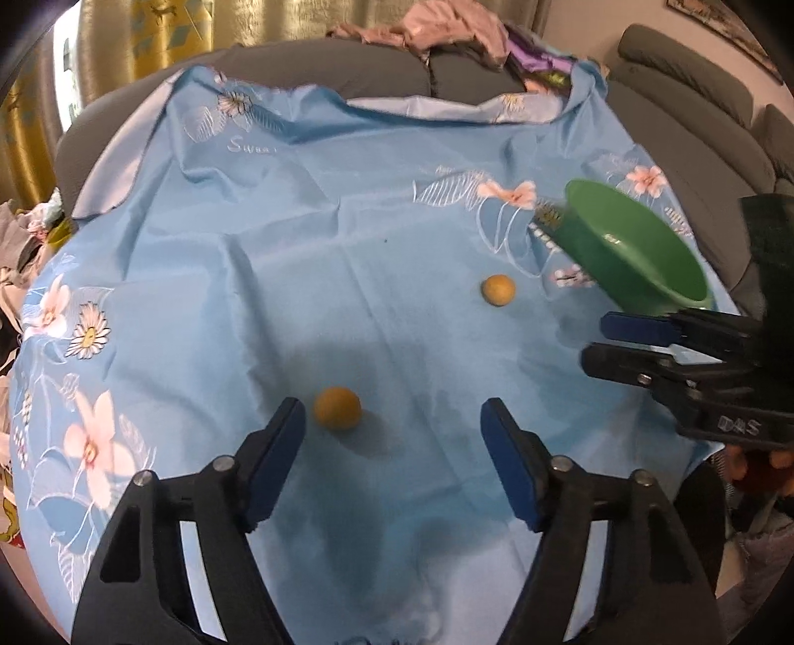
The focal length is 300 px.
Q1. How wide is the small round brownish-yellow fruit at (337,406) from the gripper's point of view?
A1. Around 0.027m

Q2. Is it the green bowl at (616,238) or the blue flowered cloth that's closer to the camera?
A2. The blue flowered cloth

